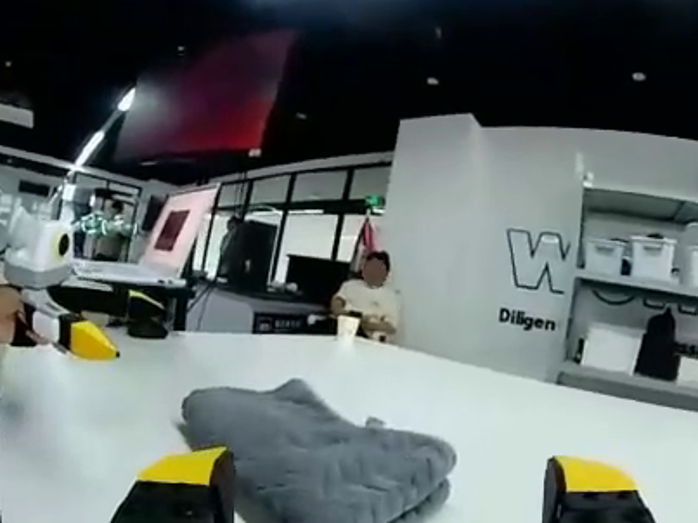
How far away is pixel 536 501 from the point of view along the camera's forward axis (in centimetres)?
28.1

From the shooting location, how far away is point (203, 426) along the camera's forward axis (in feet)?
1.03

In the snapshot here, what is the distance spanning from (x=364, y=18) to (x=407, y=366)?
2.38 meters

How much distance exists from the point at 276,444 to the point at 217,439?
0.184ft

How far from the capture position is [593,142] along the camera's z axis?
2.44 meters

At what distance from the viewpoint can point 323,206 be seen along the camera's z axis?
186.35 inches

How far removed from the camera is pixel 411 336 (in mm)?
2965

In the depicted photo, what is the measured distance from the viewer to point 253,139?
29.74 inches

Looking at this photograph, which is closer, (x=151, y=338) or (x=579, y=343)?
(x=151, y=338)

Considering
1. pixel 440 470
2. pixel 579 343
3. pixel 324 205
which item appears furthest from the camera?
pixel 324 205

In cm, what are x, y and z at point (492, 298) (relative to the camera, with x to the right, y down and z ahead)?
(115.2, 29.0, 277.2)

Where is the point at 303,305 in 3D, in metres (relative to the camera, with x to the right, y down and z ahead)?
(-0.347, 0.337, 2.792)

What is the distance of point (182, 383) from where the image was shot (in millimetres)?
496

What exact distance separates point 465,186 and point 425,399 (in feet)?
8.46

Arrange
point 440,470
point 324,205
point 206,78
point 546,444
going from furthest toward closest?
point 324,205, point 206,78, point 546,444, point 440,470

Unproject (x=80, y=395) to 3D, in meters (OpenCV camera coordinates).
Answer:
(-0.339, 0.155, 0.342)

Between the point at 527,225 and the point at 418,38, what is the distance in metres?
1.70

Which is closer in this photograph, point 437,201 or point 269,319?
point 269,319

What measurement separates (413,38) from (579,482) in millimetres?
2843

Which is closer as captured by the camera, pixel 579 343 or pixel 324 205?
pixel 579 343

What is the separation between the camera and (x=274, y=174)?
541.7 centimetres

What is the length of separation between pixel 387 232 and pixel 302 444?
9.837 ft

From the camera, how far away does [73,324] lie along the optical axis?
25.0 cm
